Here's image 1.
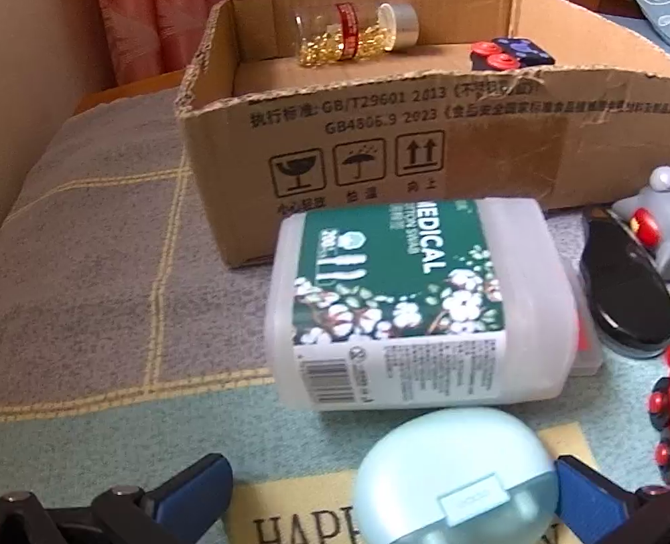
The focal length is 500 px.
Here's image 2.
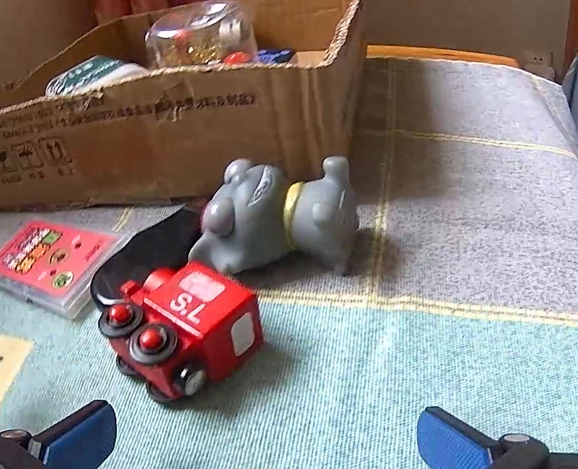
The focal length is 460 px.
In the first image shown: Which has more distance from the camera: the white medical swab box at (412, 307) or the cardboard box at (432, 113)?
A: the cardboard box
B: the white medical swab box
A
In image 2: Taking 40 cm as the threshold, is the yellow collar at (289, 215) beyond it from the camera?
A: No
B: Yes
A
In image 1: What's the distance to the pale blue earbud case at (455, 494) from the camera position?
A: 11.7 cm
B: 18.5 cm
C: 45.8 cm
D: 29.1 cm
A
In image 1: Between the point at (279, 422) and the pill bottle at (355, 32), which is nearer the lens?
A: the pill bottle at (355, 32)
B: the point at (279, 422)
B
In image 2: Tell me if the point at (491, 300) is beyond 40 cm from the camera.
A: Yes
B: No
B
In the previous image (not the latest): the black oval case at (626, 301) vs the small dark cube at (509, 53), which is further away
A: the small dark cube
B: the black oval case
A
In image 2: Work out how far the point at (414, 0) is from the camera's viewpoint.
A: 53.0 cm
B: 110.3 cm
B
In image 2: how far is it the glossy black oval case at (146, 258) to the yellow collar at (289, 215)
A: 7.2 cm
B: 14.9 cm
A
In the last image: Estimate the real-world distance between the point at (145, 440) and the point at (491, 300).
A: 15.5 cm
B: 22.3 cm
A
